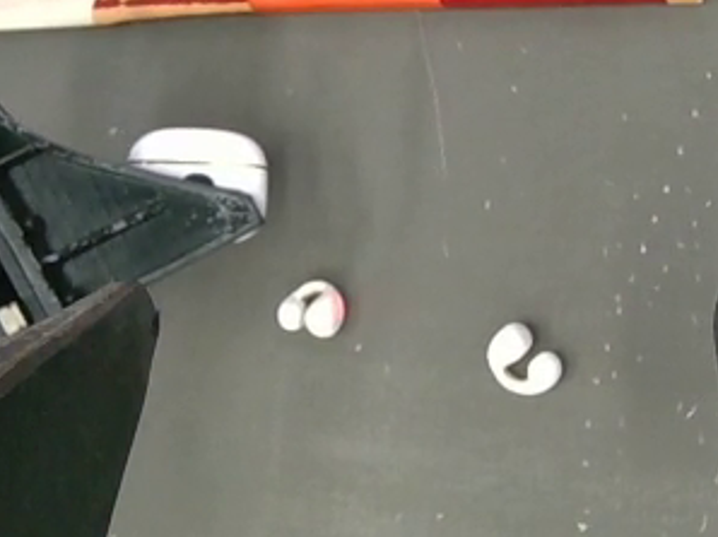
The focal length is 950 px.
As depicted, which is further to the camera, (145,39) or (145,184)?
(145,39)

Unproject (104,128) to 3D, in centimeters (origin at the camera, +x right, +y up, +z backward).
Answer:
(-12.2, 6.8, -46.5)

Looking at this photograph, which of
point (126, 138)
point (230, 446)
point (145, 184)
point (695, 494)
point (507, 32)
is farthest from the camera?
point (126, 138)

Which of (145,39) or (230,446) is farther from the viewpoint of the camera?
(145,39)

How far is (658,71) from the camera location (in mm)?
346

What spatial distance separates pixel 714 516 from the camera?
322mm

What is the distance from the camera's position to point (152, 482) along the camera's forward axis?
42.9 cm

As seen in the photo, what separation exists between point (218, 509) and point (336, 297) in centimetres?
10.4

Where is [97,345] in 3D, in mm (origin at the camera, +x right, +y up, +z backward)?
(-34, -10, -131)

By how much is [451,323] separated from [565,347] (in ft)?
0.15

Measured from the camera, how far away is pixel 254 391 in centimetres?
41.1

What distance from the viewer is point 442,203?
381mm

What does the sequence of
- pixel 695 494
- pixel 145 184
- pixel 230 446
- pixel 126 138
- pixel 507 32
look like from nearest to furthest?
pixel 695 494 → pixel 145 184 → pixel 507 32 → pixel 230 446 → pixel 126 138

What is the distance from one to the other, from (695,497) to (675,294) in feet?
0.23

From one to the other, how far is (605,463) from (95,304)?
0.822 ft

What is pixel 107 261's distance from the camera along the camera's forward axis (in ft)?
1.14

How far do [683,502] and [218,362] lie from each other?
0.659 feet

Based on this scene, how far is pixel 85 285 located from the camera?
1.132 feet

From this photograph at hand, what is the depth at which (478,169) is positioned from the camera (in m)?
0.38

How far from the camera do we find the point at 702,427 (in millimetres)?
327

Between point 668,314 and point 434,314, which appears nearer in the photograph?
point 668,314

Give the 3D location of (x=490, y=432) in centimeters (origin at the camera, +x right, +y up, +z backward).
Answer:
(5.0, -6.2, -36.2)

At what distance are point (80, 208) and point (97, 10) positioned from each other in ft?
0.52
